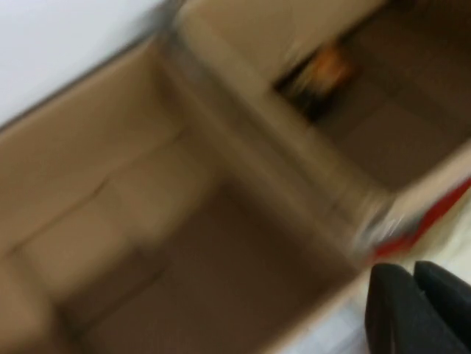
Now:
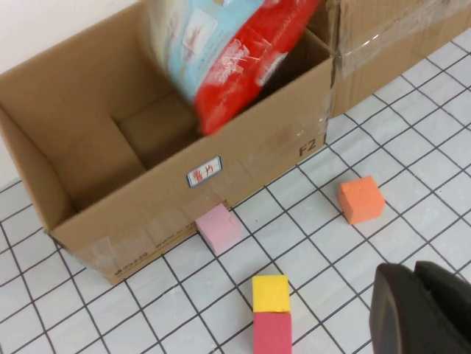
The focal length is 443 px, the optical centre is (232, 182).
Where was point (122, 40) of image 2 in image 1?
[10, 152]
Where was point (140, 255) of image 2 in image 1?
out of view
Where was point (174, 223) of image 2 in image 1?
out of view
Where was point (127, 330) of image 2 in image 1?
out of view
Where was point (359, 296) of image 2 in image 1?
out of view
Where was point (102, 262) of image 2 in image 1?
out of view
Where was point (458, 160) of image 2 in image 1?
out of view
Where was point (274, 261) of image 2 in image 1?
out of view
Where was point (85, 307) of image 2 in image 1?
out of view
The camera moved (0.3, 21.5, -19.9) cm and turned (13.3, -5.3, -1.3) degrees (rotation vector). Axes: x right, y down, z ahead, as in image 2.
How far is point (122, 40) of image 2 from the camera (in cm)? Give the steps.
Same point in image 1: (10, 152)
Lens distortion: small
Corrected for the turn = (10, 152) rotated by (-13.3, 5.3, 1.3) degrees = (57, 250)
Shift in y = 250 - 40 = 210 px
Pixels from centre = 250 - 182 = 68 px
Depth = (focal length · move down - pixels from centre · move ahead) / shift = (443 · 21.5 - 68 · (-19.9)) / 210 = (9524.5 - (-1353.2)) / 210 = 10877.7 / 210 = 51.8 cm
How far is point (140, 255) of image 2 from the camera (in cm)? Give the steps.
Same point in image 1: out of view, so can't triangulate
Estimated depth ≈ 48.1 cm
